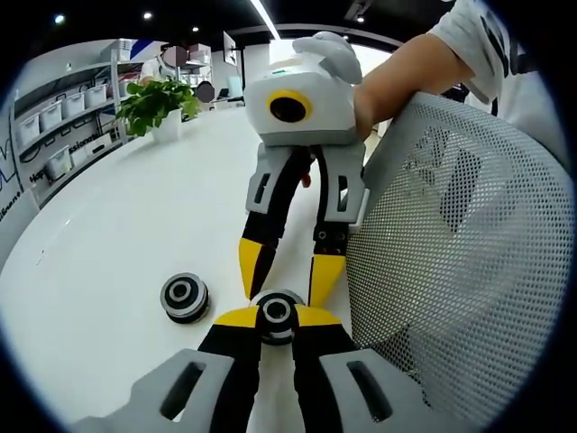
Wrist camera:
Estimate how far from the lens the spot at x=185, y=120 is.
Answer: ~112.9 cm
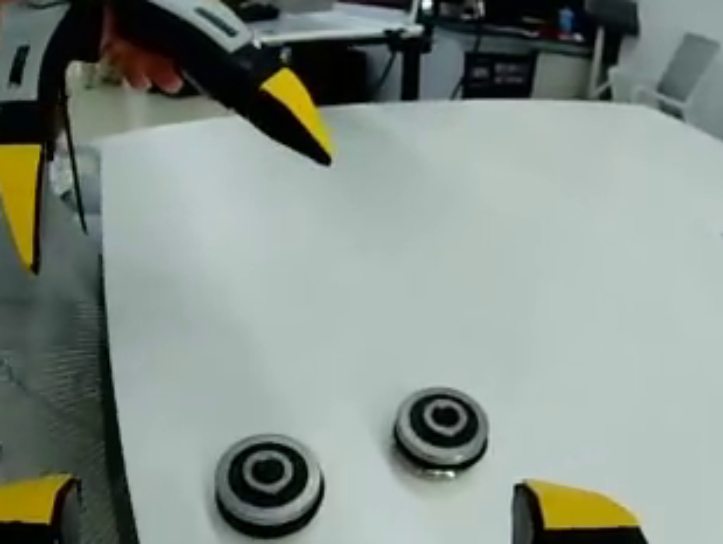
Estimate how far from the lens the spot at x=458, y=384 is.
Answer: ~25.6 cm
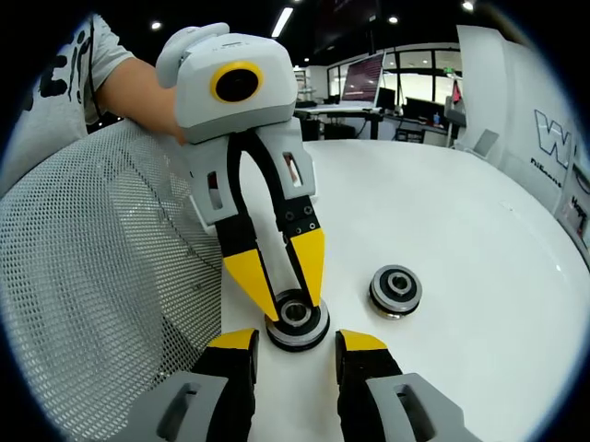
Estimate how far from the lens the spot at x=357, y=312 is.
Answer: ~13.6 cm
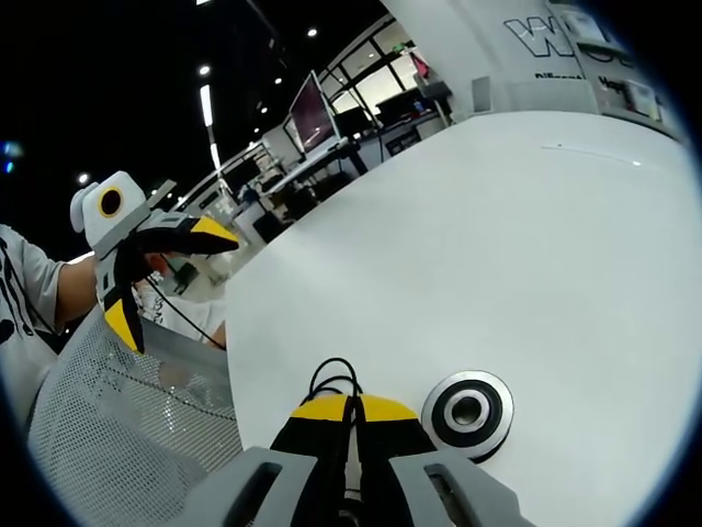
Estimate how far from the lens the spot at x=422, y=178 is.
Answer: ~37.1 cm
